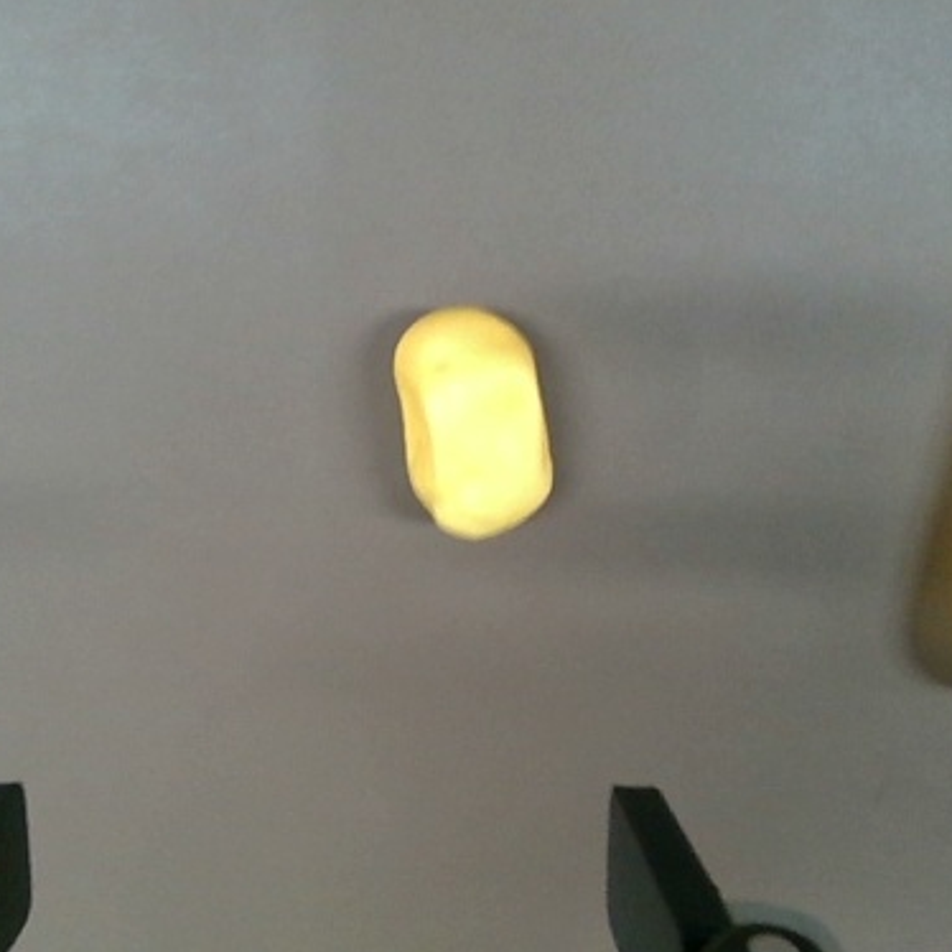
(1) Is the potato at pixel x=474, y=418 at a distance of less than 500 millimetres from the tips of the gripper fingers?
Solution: Yes
